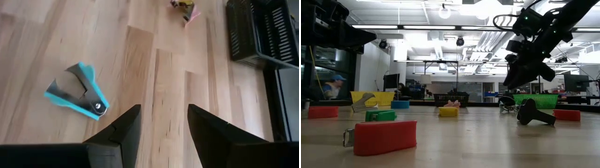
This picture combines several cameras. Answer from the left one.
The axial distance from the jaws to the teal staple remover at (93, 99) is 0.043 m.
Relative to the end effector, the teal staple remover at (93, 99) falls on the left.
